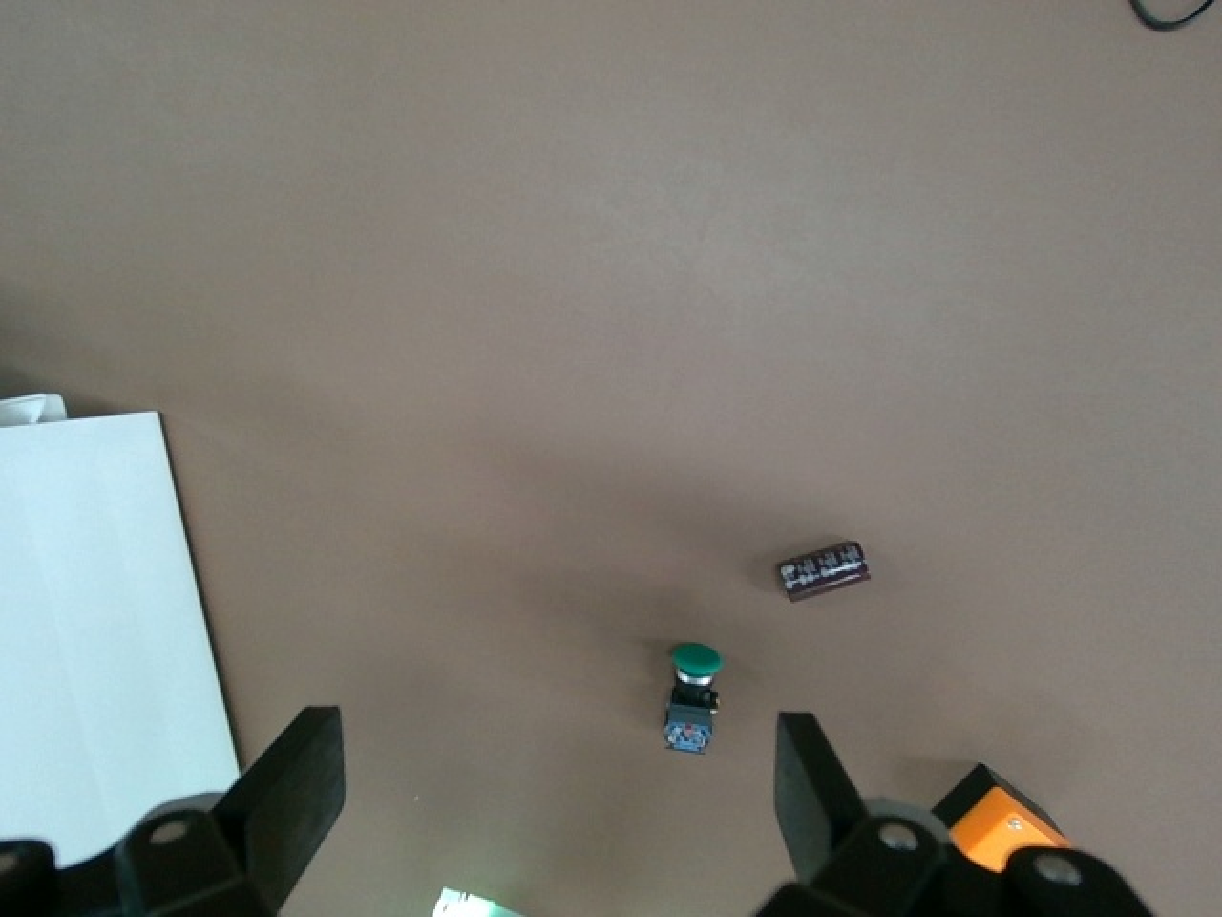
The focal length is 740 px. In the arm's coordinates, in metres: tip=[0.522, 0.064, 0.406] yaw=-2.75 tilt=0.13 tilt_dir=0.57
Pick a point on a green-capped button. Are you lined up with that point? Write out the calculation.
Green-capped button: pixel (697, 660)
Where the gripper would land: (665, 463)
Error right in the image ≈ 0.025 m
Error up in the image ≈ -0.150 m
Image right, in the arm's axes = (cos(yaw), sin(yaw)) = (cos(-2.75), sin(-2.75)) = (-0.924, -0.382)
Image up, in the arm's axes = (-sin(yaw), cos(yaw)) = (0.382, -0.924)
Move = error right × image right + error up × image up = 0.025 × (-0.924, -0.382) + (-0.150) × (0.382, -0.924) = (-0.080, 0.129) m
Target = tip + move = (0.522, 0.064) + (-0.080, 0.129) = (0.442, 0.193) m
Distance to move = √((-0.080)² + 0.129²) = 0.152 m
Lined up (within 0.02 m)? 0.152 ≥ 0.02, so no
